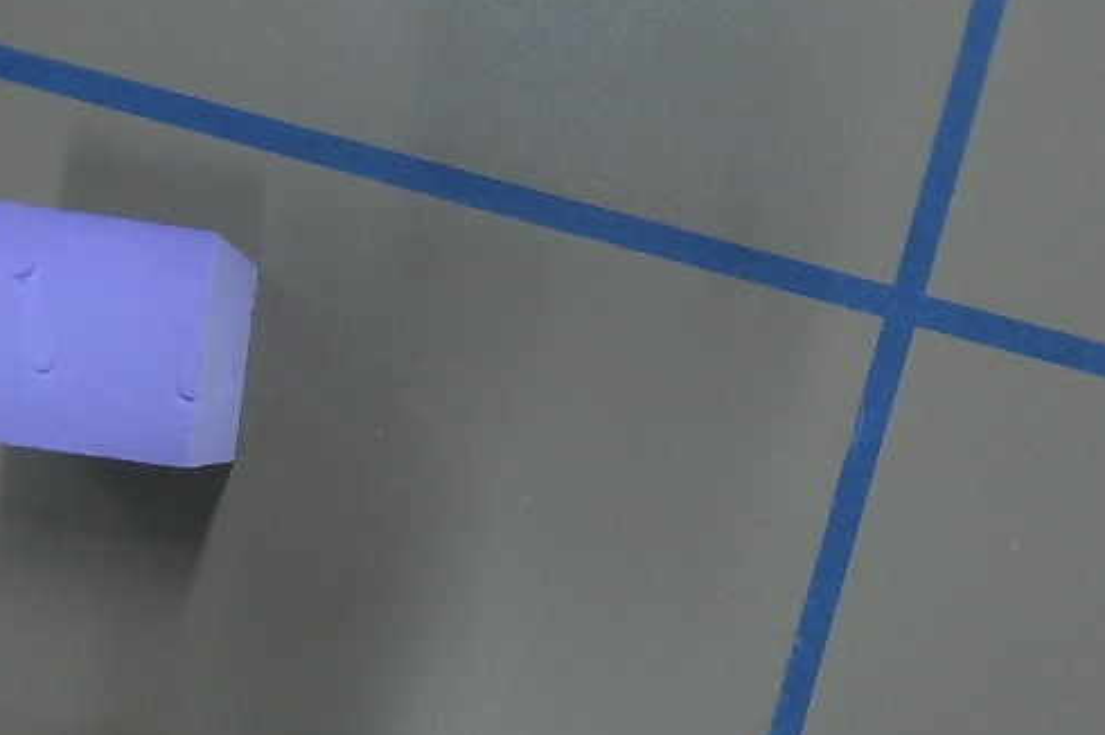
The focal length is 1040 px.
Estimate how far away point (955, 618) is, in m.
0.328
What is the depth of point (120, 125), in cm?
32.1
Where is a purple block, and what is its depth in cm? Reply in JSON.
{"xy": [109, 323], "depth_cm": 26.3}
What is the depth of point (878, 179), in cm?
32.4
